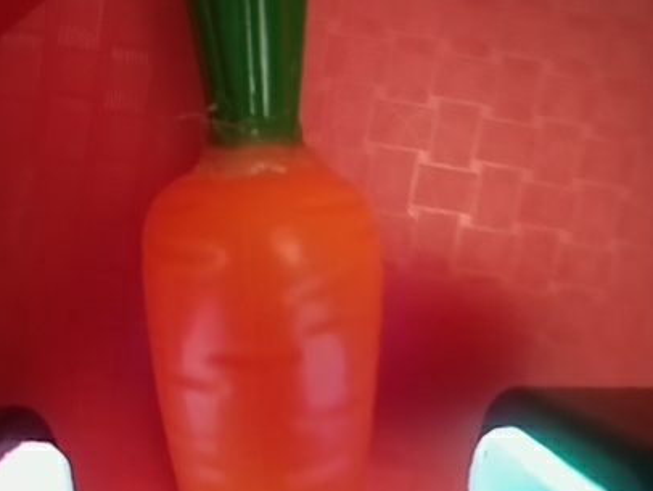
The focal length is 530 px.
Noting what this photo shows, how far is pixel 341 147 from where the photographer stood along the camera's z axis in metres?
0.081

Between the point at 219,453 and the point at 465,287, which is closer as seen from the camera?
the point at 219,453

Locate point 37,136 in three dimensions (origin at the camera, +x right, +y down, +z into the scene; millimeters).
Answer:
(-41, -16, 71)

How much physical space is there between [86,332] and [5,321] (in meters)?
0.012

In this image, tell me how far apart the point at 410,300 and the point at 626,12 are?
5.7 cm

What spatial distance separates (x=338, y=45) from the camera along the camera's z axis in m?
0.079

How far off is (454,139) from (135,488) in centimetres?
7.5

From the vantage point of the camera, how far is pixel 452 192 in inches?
3.35

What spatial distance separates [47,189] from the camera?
0.072 metres

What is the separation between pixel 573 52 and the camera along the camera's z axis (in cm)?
8.5

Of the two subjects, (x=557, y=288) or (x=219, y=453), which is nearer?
(x=219, y=453)

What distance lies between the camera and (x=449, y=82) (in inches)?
3.25

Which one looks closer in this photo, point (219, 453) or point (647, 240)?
point (219, 453)

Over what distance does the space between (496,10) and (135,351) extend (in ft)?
0.246

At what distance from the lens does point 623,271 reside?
9.3 cm

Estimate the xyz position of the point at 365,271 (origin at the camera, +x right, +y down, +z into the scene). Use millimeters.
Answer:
(4, 3, 59)

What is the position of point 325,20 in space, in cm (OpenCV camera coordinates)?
(0.0, -3.3, 7.8)

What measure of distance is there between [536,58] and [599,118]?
14 mm

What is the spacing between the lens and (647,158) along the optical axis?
0.090 m

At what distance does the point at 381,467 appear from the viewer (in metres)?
0.090
